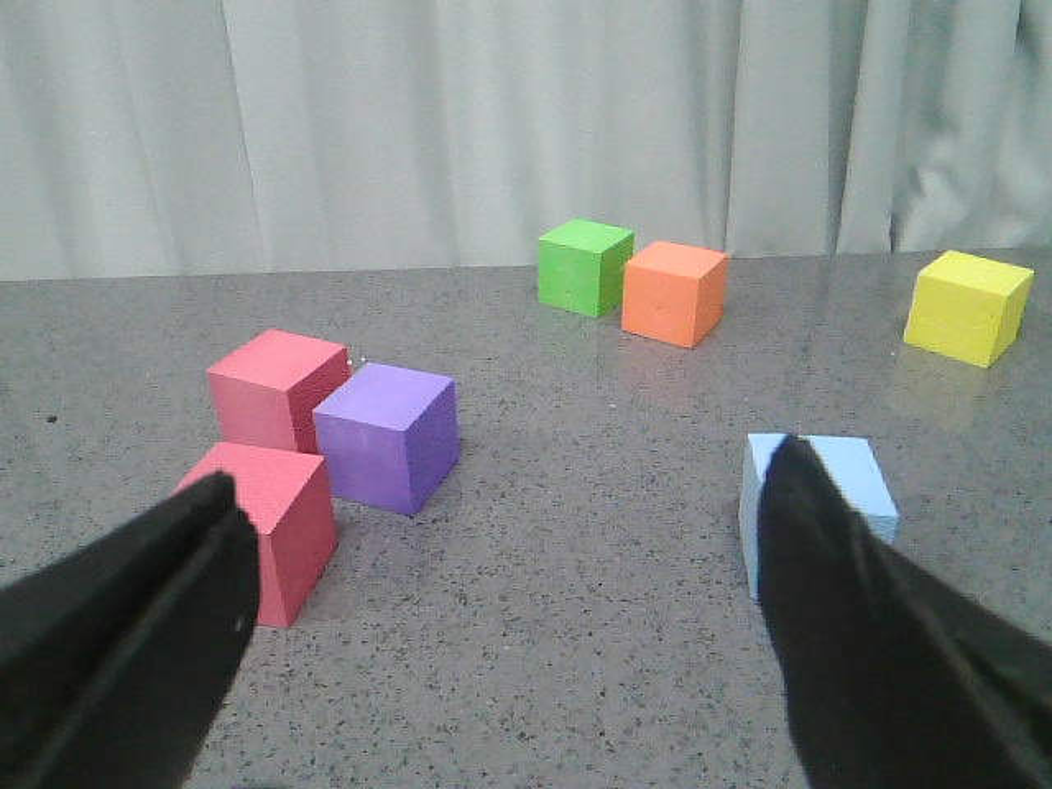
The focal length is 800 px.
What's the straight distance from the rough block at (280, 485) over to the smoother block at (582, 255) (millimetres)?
349 mm
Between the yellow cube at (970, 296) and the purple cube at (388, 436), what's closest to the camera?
the purple cube
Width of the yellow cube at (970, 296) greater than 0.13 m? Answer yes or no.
no
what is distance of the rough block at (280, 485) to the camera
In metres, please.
0.394 m
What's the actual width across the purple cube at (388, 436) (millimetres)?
91 mm
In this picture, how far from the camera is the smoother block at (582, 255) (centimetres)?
66.3 cm
